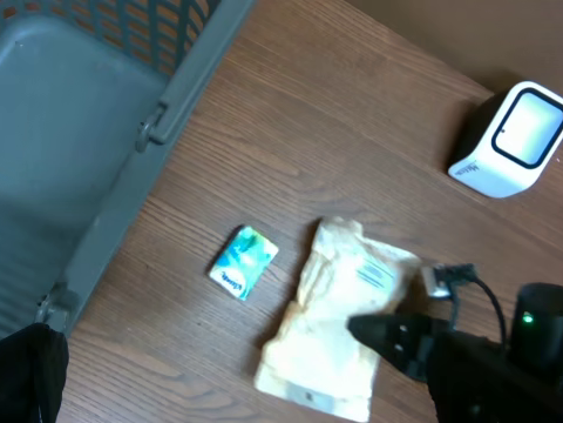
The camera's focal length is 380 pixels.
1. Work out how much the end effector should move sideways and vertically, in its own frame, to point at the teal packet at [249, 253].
right by 0.008 m; down by 0.162 m
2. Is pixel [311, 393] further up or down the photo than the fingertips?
down
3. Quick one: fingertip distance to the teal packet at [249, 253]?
0.342 m
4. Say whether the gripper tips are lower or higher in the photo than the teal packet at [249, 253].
lower
